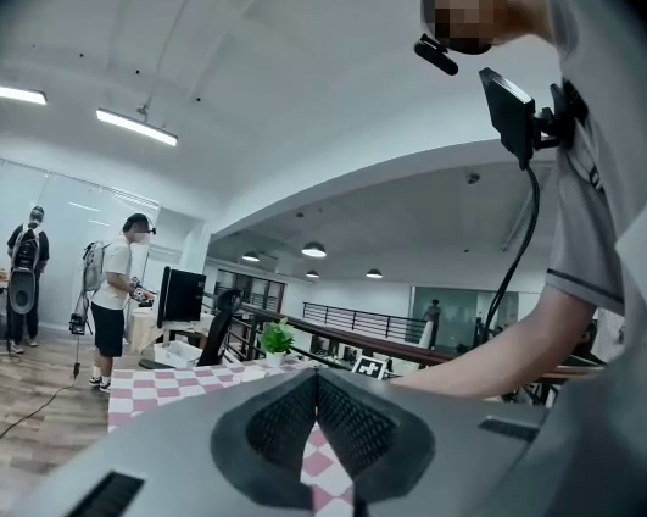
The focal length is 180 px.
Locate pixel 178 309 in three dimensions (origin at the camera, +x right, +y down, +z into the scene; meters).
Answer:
(-1.300, 0.428, 1.335)

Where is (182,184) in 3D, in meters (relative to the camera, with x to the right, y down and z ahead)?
(-2.585, -1.443, 2.815)

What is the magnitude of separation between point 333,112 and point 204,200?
279.5 centimetres

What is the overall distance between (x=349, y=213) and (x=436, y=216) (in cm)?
201.1

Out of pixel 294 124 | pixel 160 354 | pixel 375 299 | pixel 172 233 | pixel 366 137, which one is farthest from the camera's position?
pixel 375 299

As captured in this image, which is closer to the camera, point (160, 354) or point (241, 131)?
point (160, 354)

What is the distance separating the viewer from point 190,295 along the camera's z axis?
145.6cm

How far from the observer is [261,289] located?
6.412m

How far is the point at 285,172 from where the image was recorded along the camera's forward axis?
2.013m

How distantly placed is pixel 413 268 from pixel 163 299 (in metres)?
6.222

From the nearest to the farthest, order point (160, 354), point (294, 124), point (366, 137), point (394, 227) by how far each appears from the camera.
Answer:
point (160, 354), point (366, 137), point (294, 124), point (394, 227)

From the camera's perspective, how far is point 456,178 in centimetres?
270.1

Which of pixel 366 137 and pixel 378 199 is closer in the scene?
pixel 366 137

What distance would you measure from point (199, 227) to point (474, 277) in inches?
286.84

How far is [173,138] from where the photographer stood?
68.88 inches

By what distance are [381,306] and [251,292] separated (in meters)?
4.663

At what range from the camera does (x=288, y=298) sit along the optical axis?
682.6 cm

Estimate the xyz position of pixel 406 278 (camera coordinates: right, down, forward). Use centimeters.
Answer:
(272.8, 62.4, 578.0)

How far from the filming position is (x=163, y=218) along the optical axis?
2.715 m

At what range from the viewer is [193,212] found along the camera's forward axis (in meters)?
2.994

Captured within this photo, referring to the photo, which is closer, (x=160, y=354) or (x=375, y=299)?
(x=160, y=354)

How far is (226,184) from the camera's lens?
342.9 centimetres

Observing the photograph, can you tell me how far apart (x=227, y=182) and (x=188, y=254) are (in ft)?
5.470
